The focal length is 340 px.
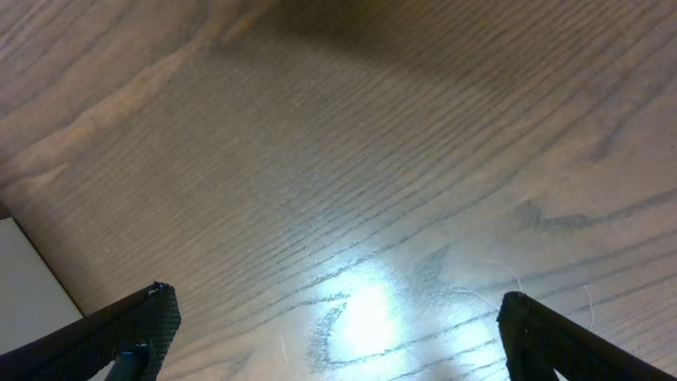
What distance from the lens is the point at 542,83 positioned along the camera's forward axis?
0.633 feet

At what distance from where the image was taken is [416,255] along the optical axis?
22.2 cm

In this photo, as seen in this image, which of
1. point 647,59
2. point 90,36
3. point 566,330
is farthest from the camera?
point 90,36

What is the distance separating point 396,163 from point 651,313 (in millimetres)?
186

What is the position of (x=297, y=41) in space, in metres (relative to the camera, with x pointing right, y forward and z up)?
(-0.022, 0.202, 0.087)

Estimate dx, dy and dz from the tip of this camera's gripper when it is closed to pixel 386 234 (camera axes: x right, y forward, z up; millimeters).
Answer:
(33, 126, 6)

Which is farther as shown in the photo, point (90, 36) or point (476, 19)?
point (90, 36)

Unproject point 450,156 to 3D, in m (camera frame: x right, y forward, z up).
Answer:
(0.069, 0.207, 0.020)

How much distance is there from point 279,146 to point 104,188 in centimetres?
12.8

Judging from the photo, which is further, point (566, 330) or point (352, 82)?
point (352, 82)

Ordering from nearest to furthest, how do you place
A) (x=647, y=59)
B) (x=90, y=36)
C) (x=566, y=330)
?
(x=566, y=330) < (x=647, y=59) < (x=90, y=36)

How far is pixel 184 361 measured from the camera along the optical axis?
0.844 ft

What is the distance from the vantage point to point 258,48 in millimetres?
205

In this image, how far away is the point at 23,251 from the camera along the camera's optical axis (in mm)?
239

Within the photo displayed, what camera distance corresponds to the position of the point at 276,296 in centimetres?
23.8

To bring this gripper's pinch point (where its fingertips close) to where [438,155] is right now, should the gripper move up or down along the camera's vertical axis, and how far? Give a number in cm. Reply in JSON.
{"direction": "up", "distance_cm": 5.5}

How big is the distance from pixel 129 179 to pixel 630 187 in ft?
1.033

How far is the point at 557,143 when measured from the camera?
0.652 ft

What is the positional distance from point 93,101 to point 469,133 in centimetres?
24.0

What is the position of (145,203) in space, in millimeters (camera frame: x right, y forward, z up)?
(-130, 234, -10)

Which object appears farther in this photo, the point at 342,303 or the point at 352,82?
the point at 342,303

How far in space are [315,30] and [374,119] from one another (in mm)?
62

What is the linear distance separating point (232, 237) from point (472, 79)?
0.180 m

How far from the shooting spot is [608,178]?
0.200 m

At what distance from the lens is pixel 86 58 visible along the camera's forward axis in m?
0.217

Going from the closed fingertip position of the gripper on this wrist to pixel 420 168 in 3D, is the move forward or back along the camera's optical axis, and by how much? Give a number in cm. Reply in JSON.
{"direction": "forward", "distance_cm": 11.5}

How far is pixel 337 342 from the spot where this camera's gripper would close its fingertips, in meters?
0.163
